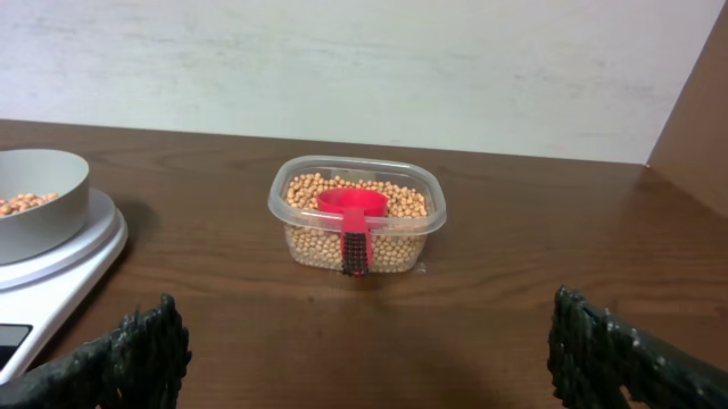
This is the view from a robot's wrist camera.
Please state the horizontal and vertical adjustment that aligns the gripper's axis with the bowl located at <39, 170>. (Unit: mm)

289 millimeters to the left, 39 millimeters down.

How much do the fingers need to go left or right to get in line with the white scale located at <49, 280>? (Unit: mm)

243 millimeters to the left.

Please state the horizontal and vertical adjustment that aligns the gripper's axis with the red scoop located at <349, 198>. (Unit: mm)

12 millimeters to the left, 74 millimeters down.

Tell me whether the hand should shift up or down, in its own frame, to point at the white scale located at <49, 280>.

Down.

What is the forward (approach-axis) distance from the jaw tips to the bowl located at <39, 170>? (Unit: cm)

23.6 centimeters.

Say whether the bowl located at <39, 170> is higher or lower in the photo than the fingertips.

Higher.

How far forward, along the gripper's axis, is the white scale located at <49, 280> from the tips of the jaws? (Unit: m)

0.160 meters.

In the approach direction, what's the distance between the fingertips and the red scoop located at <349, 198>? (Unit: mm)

255 millimeters.

